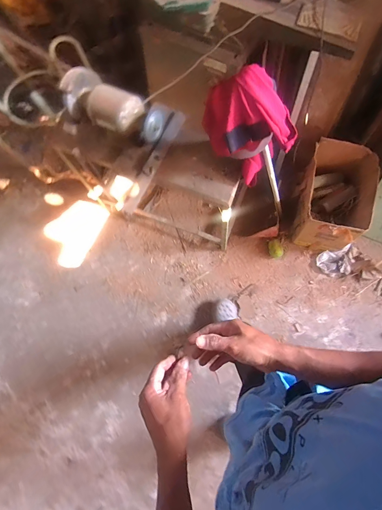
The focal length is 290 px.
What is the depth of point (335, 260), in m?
1.465
